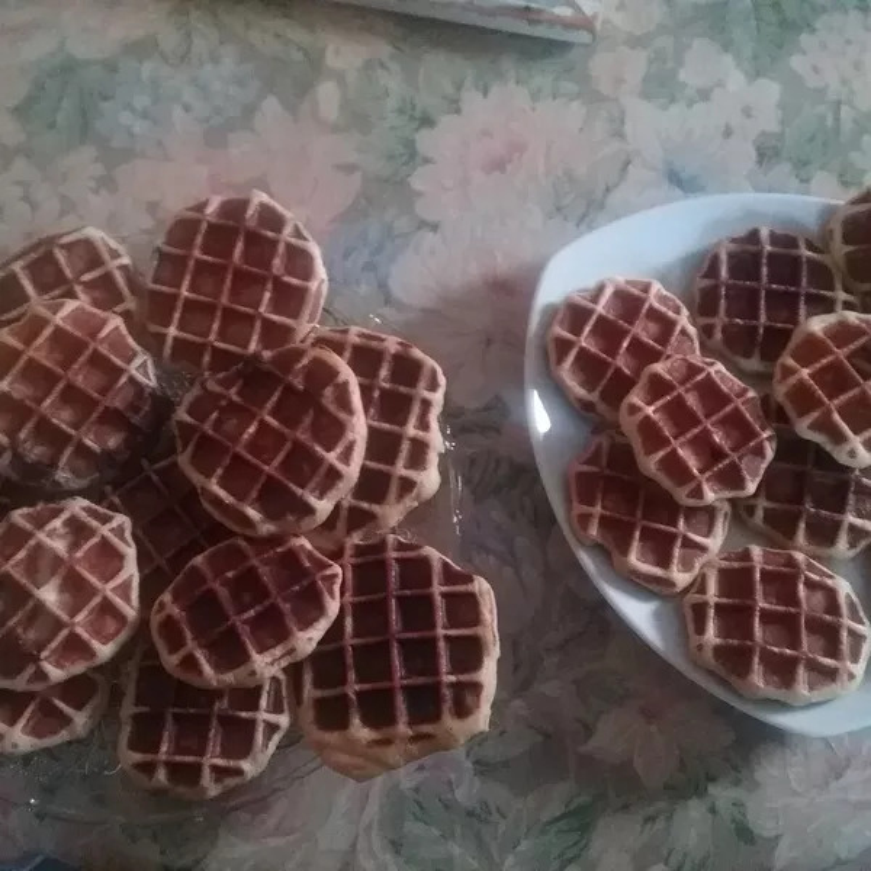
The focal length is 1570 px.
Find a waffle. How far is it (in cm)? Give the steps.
Location: (399, 661)
Edges: (350, 774), (443, 556)
Size in pixels = √((443 − 350)² + (774 − 556)²) = 237 px
Real size ≈ 9.2 cm
Distance from the camera = focal length × real size / size in pixels = 1570 × 9.2 / 237 = 60.9 cm
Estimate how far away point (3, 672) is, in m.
0.584
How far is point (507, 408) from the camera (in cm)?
69.6
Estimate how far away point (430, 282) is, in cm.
71.4
